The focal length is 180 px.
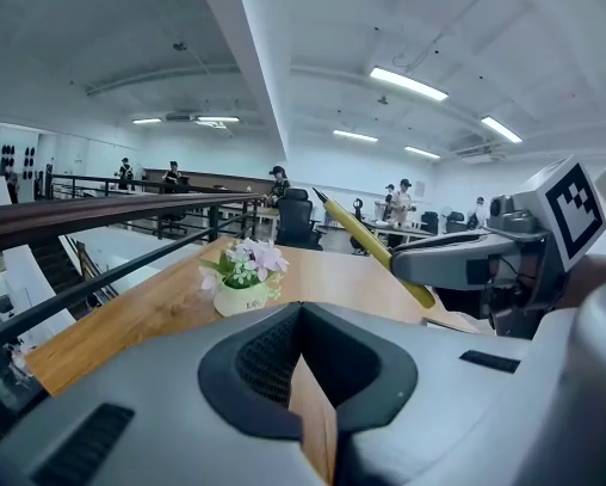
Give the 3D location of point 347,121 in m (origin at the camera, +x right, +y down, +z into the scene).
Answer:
(1.295, -3.389, 4.281)

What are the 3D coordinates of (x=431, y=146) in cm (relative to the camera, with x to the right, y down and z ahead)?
(431.9, -307.4, 471.4)

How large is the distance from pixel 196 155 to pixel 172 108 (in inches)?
65.27

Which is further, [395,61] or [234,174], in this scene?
[234,174]

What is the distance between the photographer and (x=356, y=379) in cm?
6.7

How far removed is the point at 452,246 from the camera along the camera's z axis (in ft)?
0.408

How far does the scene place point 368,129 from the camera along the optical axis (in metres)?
4.520

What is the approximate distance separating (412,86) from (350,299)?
9.501 feet

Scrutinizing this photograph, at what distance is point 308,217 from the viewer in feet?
8.105

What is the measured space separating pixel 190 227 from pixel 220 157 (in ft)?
10.132

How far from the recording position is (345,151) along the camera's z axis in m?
5.131

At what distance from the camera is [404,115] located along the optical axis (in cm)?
340.8

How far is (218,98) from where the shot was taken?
3372 mm

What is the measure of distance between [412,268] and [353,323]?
0.091m

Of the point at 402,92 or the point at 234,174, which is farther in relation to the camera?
the point at 234,174

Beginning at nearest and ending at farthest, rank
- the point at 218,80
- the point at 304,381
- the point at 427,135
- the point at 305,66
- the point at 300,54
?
1. the point at 304,381
2. the point at 300,54
3. the point at 305,66
4. the point at 218,80
5. the point at 427,135

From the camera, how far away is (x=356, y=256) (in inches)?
41.87

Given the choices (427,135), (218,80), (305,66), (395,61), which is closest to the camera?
(395,61)

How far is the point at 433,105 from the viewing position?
2.703 meters

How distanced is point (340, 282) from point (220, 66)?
399.0 centimetres

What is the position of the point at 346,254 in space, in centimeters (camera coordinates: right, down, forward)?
(25.9, 7.4, 106.2)

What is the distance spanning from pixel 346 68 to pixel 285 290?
3781mm
